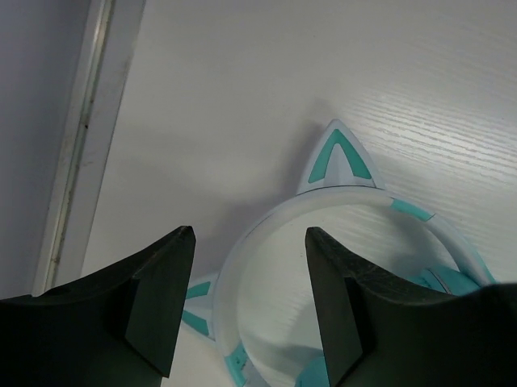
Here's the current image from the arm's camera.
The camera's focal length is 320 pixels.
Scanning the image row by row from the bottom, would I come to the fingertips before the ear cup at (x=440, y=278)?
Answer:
no
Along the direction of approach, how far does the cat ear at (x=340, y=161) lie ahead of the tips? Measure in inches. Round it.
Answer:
2 in
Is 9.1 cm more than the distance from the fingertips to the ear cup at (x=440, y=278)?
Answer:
no
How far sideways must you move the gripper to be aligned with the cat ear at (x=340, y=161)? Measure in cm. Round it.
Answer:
right 5 cm
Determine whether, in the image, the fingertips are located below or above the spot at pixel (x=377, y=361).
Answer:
above
